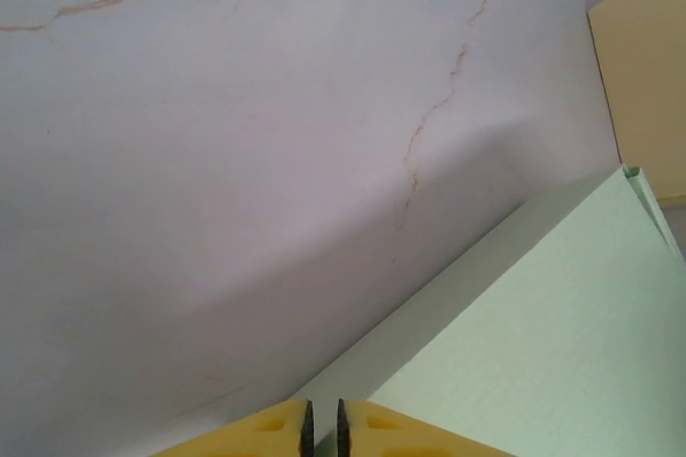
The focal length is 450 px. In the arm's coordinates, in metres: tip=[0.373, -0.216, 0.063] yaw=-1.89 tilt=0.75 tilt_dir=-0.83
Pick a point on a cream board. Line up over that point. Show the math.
Cream board: at (541, 351)
Where the gripper would land: (319, 419)
Gap right in the image ≈ 0.064 m
Gap up in the image ≈ 0.013 m
Image right, in the arm's axes = (cos(yaw), sin(yaw)) = (cos(-1.89), sin(-1.89)) = (-0.314, -0.949)
Image up, in the arm's axes = (-sin(yaw), cos(yaw)) = (0.949, -0.314)
Move = gap right · image right + gap up · image up = 0.064 · (-0.314, -0.949) + 0.013 · (0.949, -0.314) = (-0.008, -0.065) m
Target = tip + move = (0.373, -0.216) + (-0.008, -0.065) = (0.365, -0.281) m
Length of the move = √((-0.008)² + (-0.065)²) = 0.065 m
Lined up to begin with (within 0.02 m)? 0.065 ≥ 0.02, so no
